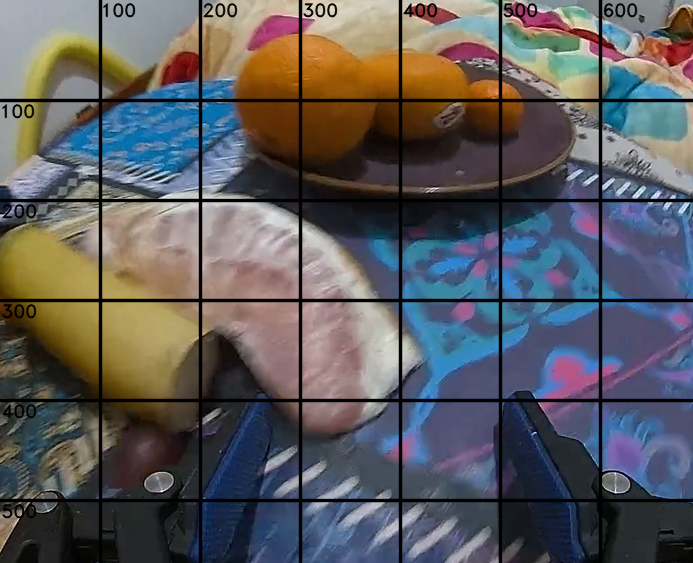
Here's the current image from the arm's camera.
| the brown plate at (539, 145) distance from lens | 20.6cm |
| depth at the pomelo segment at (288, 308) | 12.7cm |
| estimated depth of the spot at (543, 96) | 23.8cm |
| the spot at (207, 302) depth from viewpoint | 12.9cm |
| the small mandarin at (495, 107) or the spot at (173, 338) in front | the spot at (173, 338) |
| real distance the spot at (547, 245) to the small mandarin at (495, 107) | 9.0cm |
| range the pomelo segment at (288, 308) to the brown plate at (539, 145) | 16.8cm |
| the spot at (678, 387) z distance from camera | 11.5cm |
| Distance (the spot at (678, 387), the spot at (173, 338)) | 17.3cm |
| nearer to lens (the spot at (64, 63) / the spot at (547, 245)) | the spot at (547, 245) |
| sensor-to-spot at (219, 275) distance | 13.2cm |
